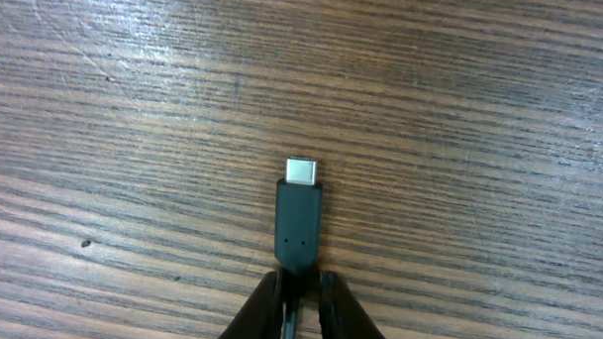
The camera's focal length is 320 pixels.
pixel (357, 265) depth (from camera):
95 mm.
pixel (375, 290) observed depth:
97 mm.
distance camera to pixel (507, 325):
97 mm.
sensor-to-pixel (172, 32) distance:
83 mm.
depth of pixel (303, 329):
101 mm.
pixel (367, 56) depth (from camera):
81 mm.
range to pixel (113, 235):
99 mm.
